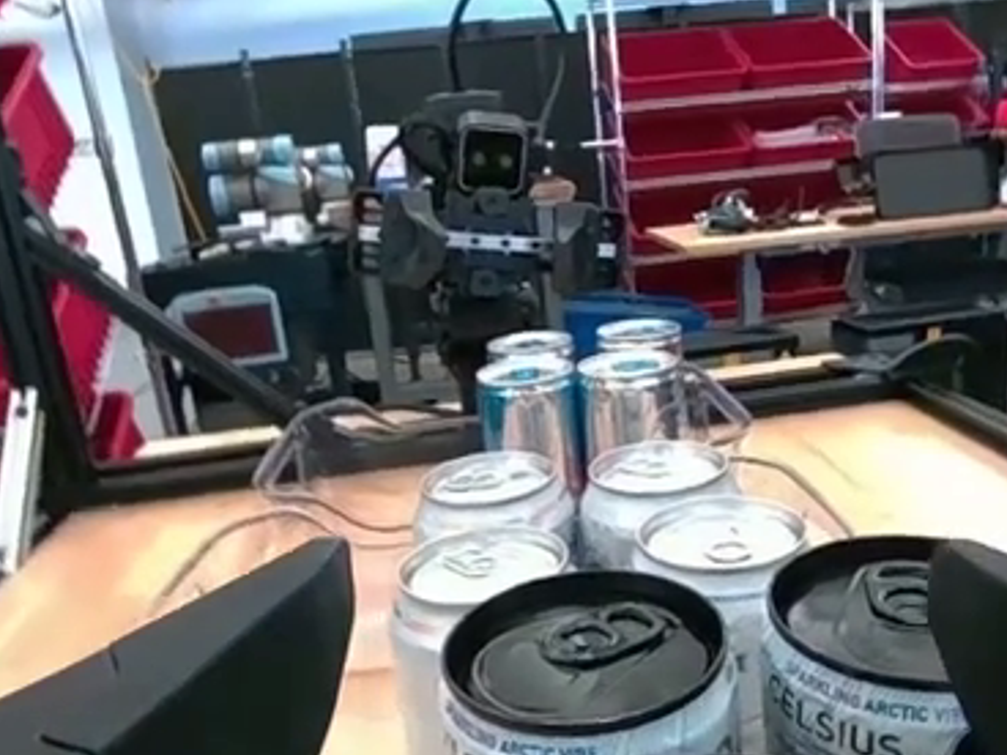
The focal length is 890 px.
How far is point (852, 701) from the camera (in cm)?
15.5
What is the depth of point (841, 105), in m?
3.439
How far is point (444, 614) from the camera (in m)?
0.263
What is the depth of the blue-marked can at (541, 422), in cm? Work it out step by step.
Real span ~ 4.7 cm
Edge pixels: (483, 428), (573, 419)
Apparent span = sqrt((573 - 483)**2 + (428 - 419)**2) = 90 px
Depth = focal length * real span / apparent span = 890 * 4.7 / 90 = 46.5 cm
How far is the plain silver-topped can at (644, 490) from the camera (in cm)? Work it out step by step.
Real span ~ 6.5 cm
Edge pixels: (580, 536), (707, 446)
Apparent span = sqrt((707 - 580)**2 + (536 - 446)**2) = 156 px
Depth = focal length * real span / apparent span = 890 * 6.5 / 156 = 37.1 cm
